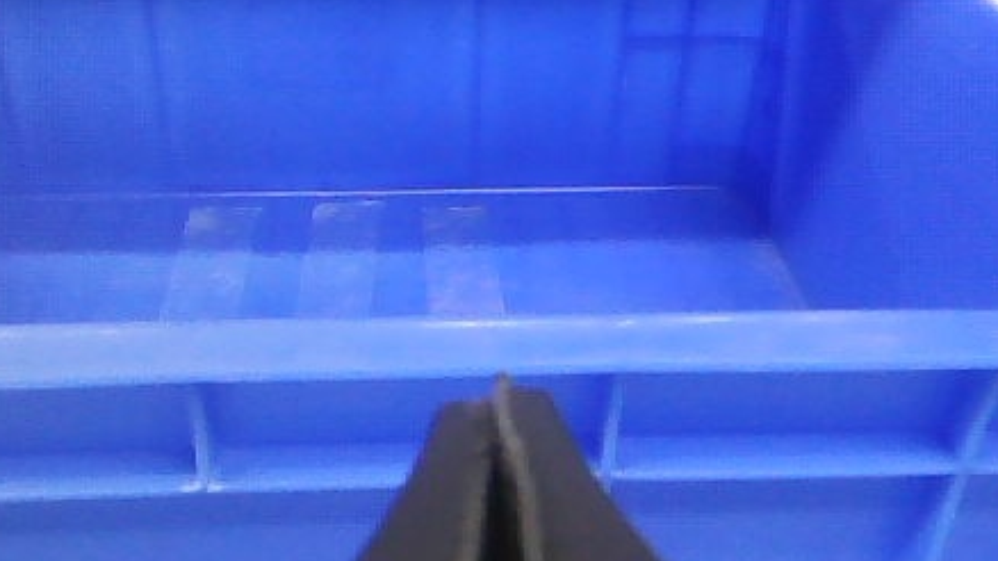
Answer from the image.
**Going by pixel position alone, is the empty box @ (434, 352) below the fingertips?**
no

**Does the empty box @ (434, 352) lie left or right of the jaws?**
left

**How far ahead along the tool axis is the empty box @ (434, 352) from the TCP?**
66mm

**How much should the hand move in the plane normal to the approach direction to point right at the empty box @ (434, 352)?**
left 10mm, down 22mm

